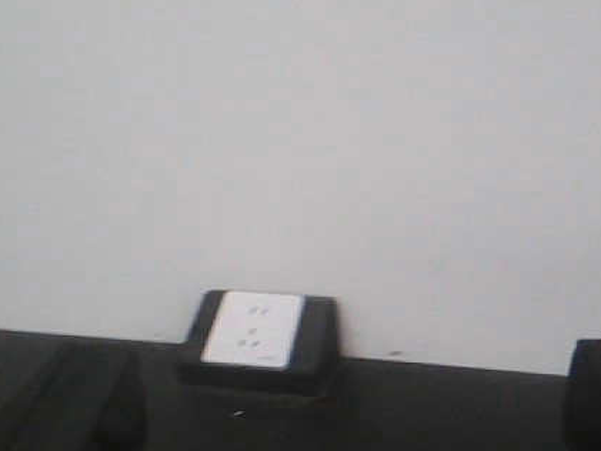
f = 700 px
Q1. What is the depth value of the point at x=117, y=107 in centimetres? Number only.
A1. 76.3

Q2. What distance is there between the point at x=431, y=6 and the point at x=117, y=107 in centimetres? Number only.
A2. 34.6

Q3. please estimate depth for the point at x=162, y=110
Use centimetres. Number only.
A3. 74.8

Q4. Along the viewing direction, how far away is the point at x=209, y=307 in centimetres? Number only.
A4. 76.0

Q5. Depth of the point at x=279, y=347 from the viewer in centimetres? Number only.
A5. 70.2

